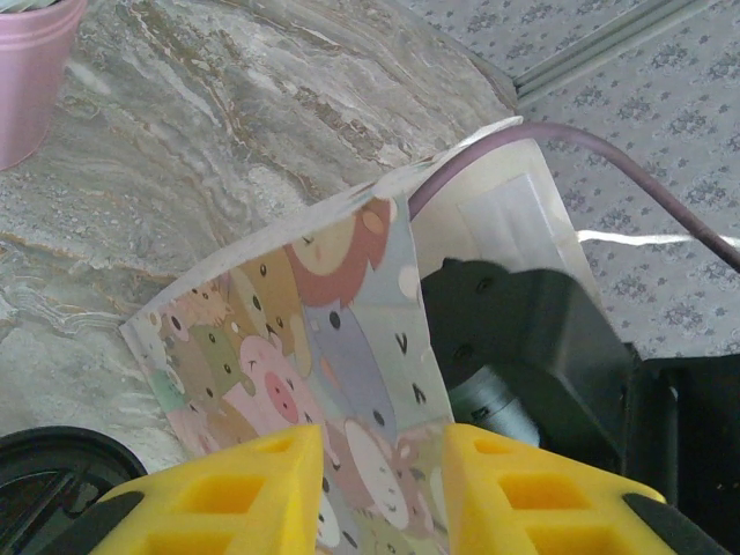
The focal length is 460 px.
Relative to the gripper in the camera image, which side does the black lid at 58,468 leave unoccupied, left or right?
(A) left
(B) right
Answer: (B) right
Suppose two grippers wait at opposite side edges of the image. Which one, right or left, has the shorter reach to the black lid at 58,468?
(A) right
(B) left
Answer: (B) left
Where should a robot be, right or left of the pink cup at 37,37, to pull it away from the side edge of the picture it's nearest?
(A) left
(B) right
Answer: (B) right
